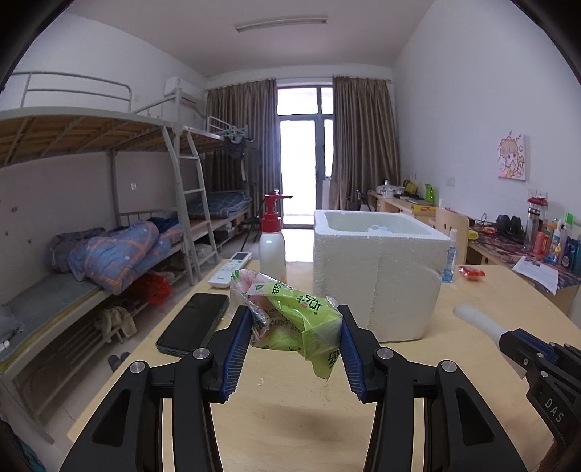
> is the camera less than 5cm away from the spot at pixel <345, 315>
nope
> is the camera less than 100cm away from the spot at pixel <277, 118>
nope
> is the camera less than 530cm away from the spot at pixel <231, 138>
yep
